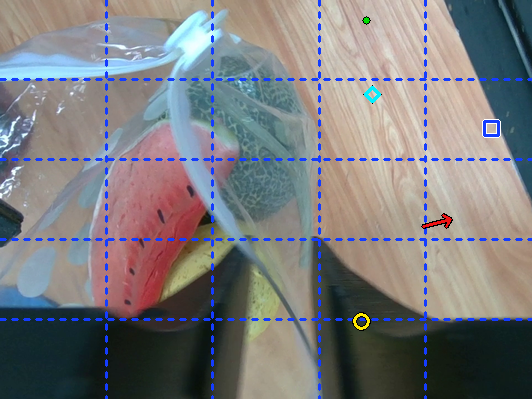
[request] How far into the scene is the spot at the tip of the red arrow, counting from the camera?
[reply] Around 29.7 cm.
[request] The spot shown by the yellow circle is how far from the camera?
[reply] Around 6.8 cm.
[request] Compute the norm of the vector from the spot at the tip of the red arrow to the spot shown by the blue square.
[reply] My estimate is 7.9 cm.
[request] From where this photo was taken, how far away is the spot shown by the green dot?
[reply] Looks like 28.4 cm.
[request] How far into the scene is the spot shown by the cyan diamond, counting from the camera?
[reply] 29.4 cm, roughly.
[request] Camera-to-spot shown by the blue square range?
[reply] Approximately 27.4 cm.
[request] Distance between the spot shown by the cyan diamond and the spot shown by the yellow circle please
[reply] Estimated: 26.1 cm.
